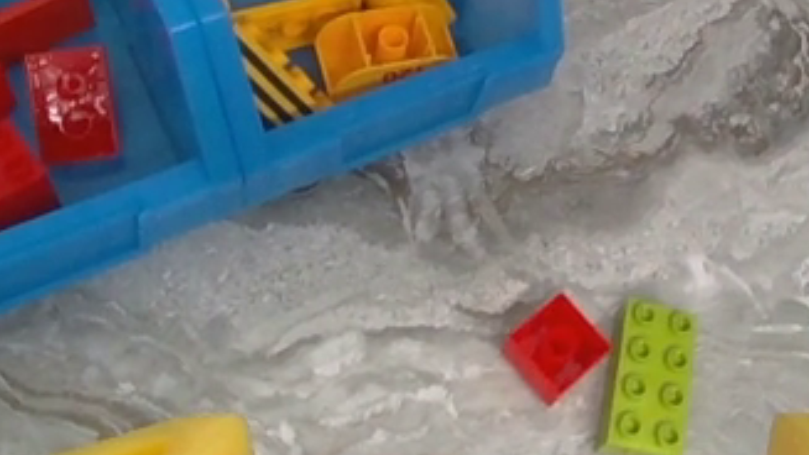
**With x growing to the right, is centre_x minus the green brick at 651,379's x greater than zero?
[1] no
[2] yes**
1

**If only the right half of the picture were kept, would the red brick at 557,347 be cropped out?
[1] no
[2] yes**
1

